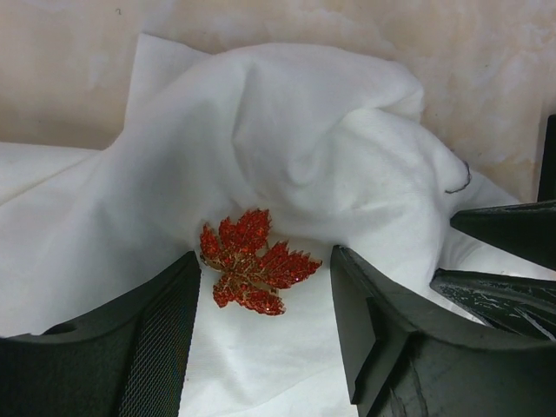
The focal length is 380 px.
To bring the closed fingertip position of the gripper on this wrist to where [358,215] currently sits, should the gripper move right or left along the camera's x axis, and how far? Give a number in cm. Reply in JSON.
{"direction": "right", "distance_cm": 3.3}

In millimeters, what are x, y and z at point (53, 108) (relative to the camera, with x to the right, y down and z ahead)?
(-89, -40, 146)

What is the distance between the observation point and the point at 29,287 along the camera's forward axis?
0.115 metres

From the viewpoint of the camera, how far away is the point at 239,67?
0.117m

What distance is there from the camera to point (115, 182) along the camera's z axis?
0.114 meters

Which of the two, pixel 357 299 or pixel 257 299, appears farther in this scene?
pixel 257 299

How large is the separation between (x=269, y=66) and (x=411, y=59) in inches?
4.32

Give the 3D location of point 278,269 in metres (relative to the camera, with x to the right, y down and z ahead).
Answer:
(0.000, 0.023, 0.143)

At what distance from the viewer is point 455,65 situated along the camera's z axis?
205 mm

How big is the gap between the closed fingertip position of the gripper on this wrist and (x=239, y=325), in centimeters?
3.2

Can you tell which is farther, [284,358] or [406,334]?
[284,358]

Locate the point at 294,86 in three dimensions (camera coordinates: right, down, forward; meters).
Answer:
(0.005, -0.039, 0.119)

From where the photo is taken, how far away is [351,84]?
12.7 cm

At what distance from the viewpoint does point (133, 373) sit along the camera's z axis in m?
0.072

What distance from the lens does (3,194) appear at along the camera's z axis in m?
0.120

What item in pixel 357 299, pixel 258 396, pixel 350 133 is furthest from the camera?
pixel 258 396

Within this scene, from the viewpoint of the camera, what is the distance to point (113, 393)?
0.208ft

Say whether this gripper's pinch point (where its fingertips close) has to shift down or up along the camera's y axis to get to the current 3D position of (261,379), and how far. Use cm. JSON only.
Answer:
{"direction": "down", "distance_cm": 5.8}

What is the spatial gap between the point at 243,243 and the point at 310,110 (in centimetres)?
5.3

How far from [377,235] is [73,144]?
128 mm

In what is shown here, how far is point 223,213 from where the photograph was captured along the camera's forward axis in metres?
0.134

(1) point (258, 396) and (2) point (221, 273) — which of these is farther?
(1) point (258, 396)

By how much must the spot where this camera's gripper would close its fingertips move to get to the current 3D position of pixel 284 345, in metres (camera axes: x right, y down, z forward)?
(0.006, 0.040, 0.015)

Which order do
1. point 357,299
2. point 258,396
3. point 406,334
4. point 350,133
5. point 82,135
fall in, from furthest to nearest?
point 258,396 → point 82,135 → point 350,133 → point 357,299 → point 406,334

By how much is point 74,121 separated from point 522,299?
202 millimetres

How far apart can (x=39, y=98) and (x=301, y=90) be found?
0.339ft
